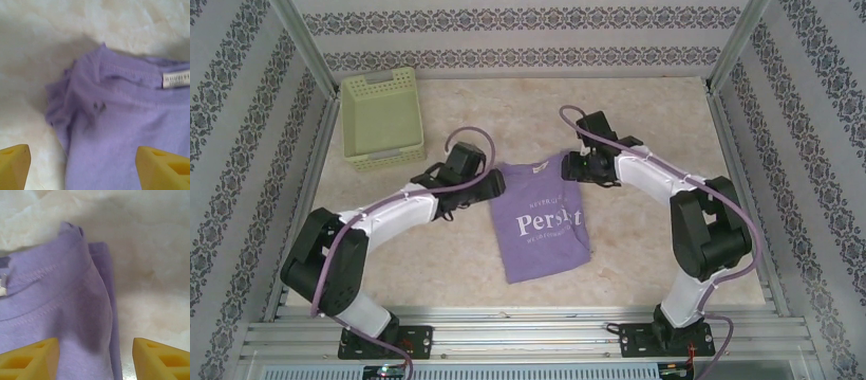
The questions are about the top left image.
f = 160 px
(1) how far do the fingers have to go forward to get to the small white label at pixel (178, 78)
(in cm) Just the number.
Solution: 10.5
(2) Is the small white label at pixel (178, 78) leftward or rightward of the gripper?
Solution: right
